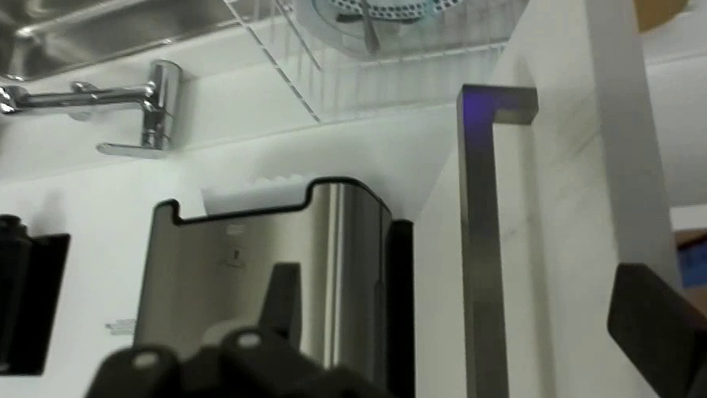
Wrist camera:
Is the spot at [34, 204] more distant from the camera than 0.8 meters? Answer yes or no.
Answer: yes
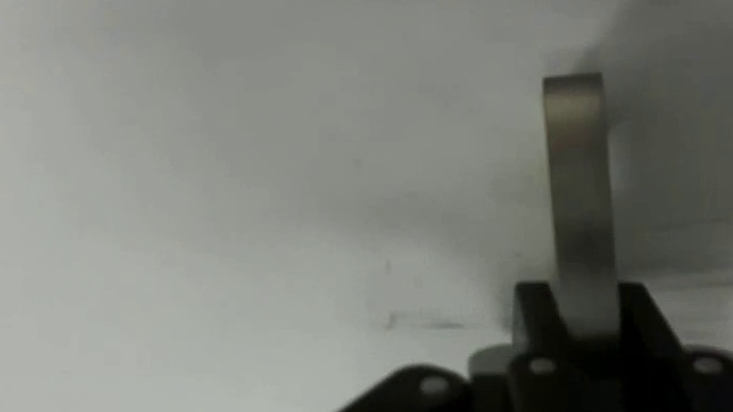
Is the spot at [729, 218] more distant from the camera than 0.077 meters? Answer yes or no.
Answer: yes
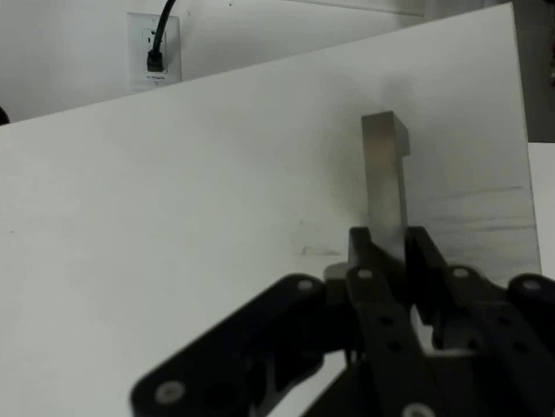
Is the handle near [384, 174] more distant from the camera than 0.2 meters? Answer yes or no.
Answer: no
